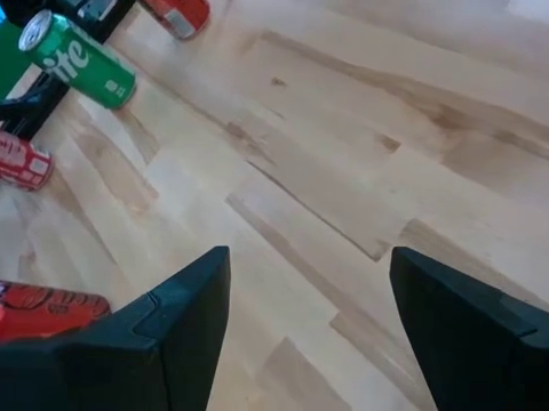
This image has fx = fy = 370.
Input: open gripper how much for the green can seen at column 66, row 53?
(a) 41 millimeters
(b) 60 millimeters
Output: (b) 60 millimeters
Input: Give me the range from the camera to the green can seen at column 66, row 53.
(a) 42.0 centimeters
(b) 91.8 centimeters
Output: (a) 42.0 centimeters
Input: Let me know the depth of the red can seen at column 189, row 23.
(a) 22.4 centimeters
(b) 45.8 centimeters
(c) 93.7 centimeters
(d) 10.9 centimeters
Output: (b) 45.8 centimeters
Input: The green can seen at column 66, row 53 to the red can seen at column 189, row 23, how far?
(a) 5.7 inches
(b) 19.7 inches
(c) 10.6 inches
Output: (a) 5.7 inches
